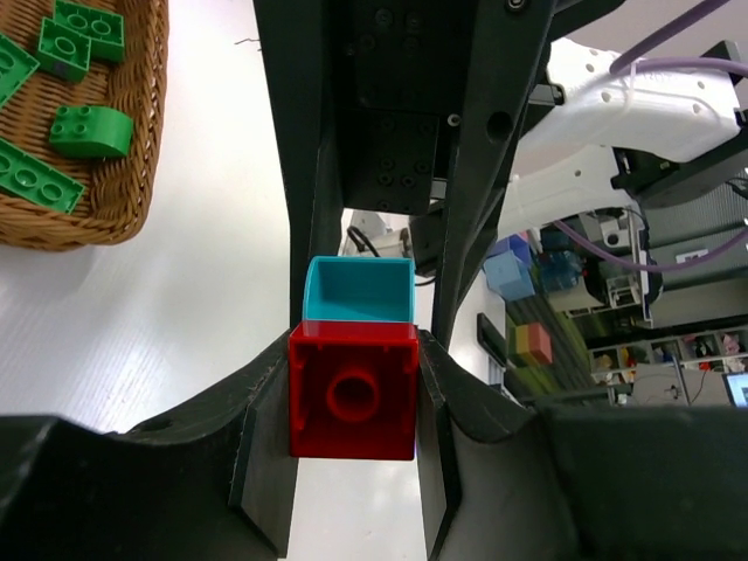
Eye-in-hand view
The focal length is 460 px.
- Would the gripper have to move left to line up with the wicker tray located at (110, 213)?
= yep
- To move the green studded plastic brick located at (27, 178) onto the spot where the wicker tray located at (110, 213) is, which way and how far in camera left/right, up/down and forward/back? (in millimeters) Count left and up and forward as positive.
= -42, -20, 24
